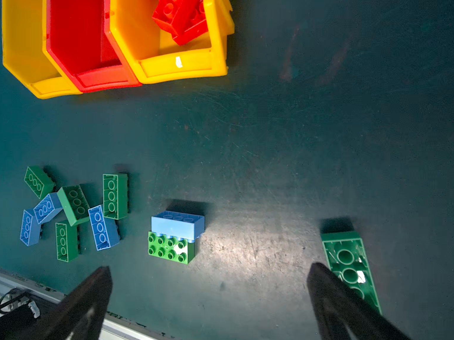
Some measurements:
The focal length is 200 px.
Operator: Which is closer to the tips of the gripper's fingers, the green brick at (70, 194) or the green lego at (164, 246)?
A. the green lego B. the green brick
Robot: A. the green lego
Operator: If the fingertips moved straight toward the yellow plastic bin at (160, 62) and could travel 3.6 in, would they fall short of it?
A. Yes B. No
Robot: A. Yes
